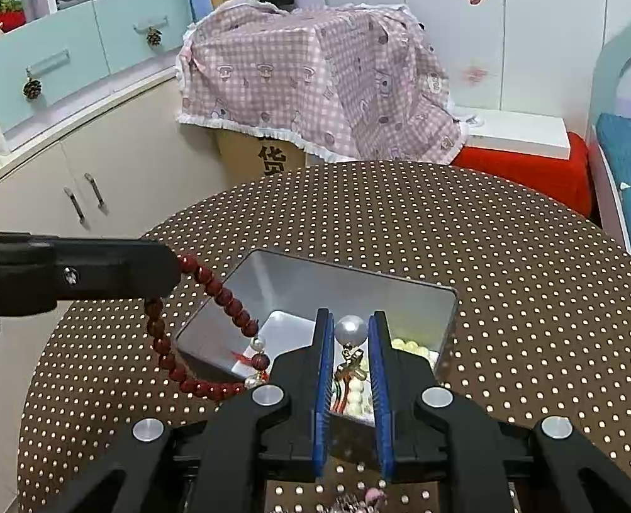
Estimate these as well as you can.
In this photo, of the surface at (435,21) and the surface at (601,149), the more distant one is the surface at (435,21).
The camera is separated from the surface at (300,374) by 9.2 centimetres.
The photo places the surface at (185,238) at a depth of 42.2 centimetres.
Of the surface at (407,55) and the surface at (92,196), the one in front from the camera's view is the surface at (92,196).
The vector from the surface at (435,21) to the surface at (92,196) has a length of 134.1 centimetres.
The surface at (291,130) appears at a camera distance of 103.6 centimetres.
